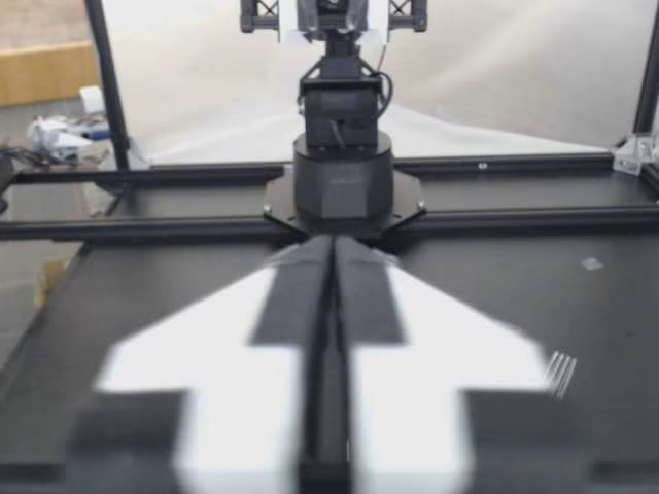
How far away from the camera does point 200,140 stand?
107.1 centimetres

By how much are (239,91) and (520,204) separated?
1.549 ft

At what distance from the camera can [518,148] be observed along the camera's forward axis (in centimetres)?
110.8

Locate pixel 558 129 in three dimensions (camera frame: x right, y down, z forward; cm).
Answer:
(39.4, -21.6, 110.9)

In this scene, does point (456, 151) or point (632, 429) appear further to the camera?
point (456, 151)

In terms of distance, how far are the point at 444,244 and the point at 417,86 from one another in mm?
415

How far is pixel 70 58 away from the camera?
4.248 metres

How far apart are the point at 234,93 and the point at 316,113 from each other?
1.222ft

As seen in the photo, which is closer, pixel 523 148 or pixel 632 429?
pixel 632 429

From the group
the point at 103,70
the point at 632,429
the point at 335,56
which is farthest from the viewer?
the point at 103,70

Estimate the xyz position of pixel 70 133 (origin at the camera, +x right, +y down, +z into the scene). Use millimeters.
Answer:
(-1355, -654, 3475)

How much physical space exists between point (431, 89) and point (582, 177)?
0.293m

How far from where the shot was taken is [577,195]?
3.070ft

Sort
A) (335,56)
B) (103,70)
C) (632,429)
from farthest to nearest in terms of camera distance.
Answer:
(103,70) > (335,56) > (632,429)

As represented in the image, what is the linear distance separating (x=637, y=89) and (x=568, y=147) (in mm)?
136

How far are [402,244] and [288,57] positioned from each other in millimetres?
408

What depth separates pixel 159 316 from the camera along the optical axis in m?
0.680

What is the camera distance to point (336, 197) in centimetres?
76.8

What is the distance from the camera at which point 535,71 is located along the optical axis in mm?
1076

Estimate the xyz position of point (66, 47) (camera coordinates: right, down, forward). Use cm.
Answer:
(-167.2, -134.6, 421.8)

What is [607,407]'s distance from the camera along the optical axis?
54.9 centimetres

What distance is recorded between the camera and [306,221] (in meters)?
0.780
